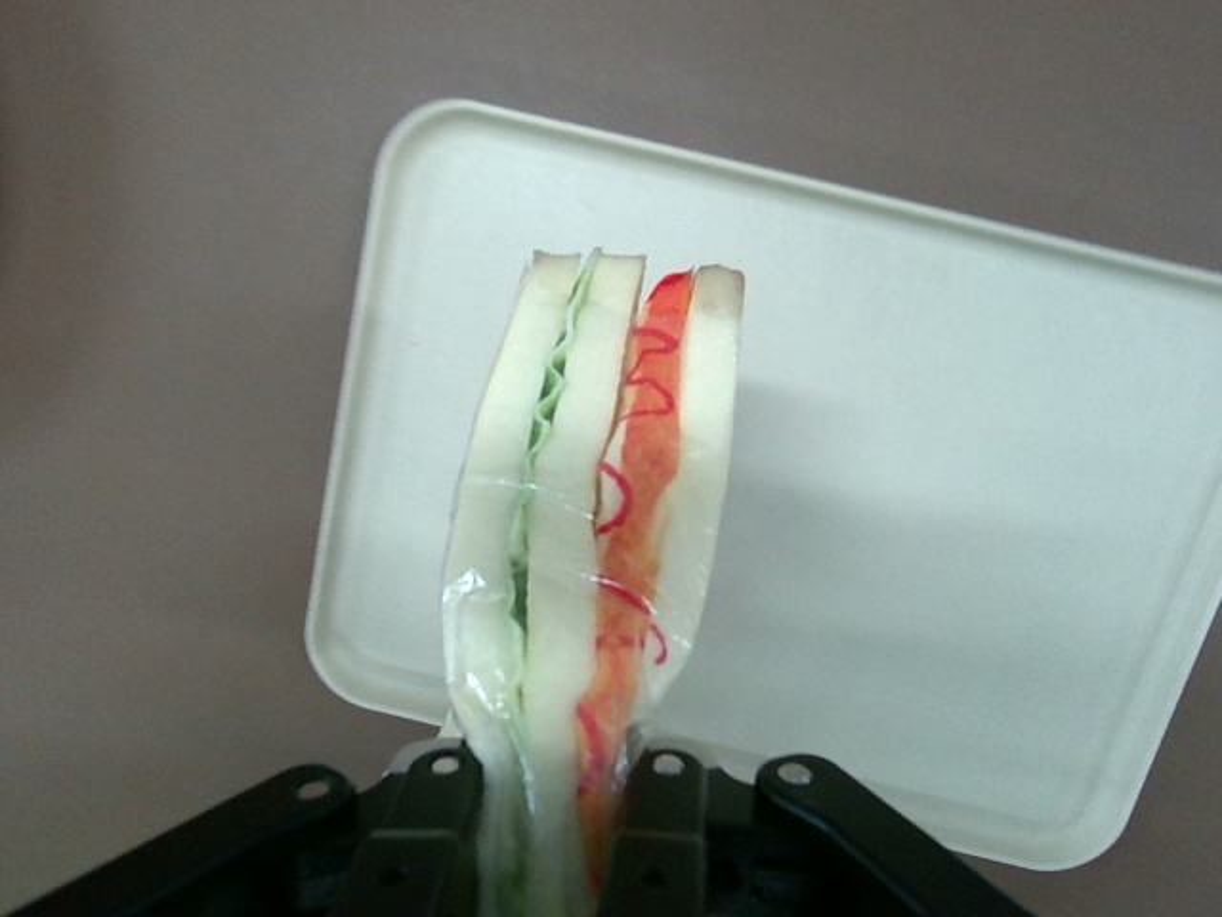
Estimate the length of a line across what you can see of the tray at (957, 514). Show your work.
True size ≈ 24.9 cm
Edge pixels: (714, 745), (844, 187)
Apparent size = √((844 − 714)² + (745 − 187)²) = 573 px
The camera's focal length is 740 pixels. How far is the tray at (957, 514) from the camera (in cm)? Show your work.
Distance = focal length × true size / apparent size = 740 × 24.9 / 573 = 32.2 cm
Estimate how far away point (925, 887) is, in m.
0.089
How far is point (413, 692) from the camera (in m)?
0.346
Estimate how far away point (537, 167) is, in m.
0.300
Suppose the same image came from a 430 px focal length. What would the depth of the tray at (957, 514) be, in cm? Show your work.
Distance = focal length × true size / apparent size = 430 × 24.9 / 573 = 18.7 cm
